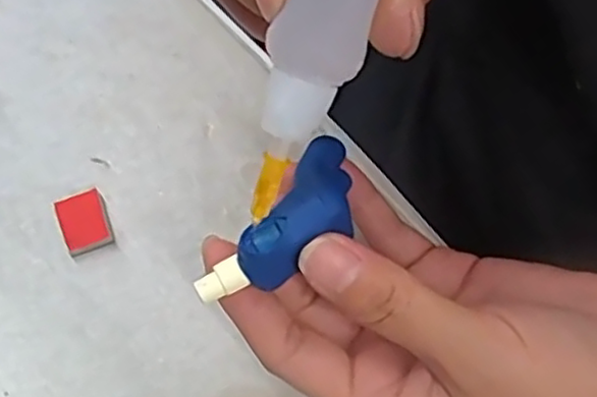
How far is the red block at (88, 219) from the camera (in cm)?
26.4
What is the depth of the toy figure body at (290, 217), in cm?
18.3
